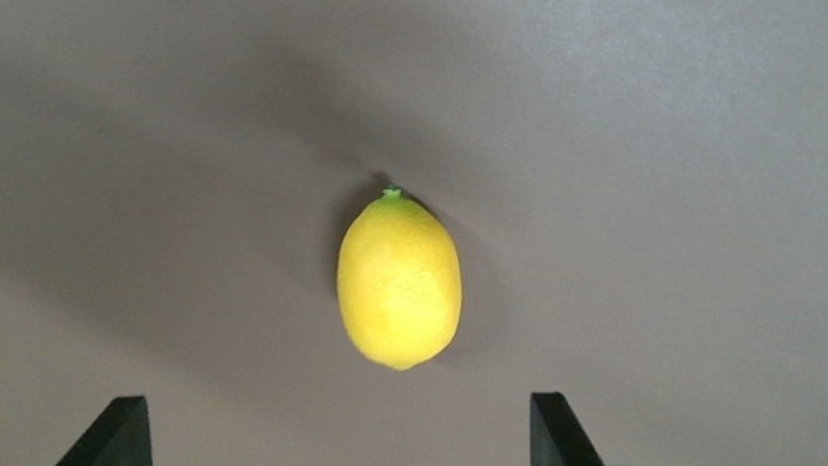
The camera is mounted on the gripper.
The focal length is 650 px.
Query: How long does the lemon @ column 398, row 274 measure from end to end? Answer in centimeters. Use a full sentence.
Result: Judging from the image, the lemon @ column 398, row 274 is about 8.8 centimeters long.
